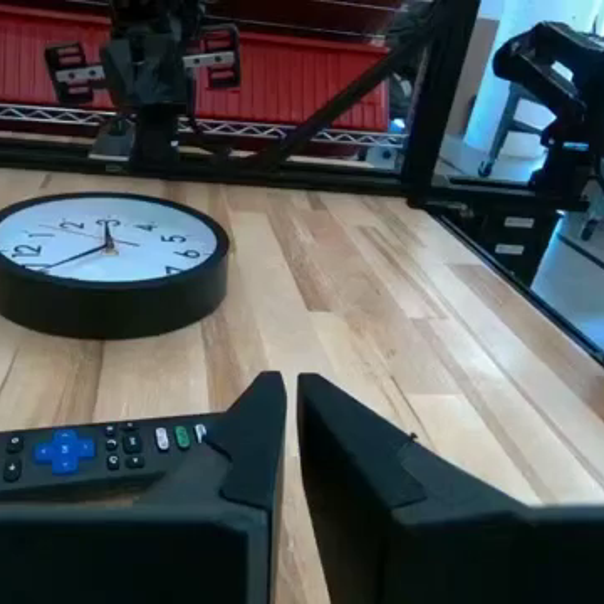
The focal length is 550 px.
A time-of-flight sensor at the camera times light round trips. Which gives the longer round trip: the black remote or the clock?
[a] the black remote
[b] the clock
b

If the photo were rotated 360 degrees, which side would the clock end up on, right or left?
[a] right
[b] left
b

